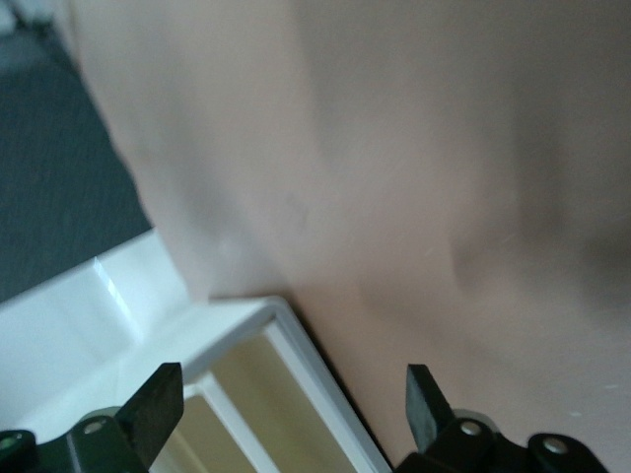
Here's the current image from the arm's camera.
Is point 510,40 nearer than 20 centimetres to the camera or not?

Yes.

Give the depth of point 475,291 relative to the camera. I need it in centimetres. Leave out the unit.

16.1

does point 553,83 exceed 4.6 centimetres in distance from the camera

Yes.

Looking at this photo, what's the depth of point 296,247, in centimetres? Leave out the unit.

27.7

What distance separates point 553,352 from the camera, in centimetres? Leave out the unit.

14.5

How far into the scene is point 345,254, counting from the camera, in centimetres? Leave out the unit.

22.9

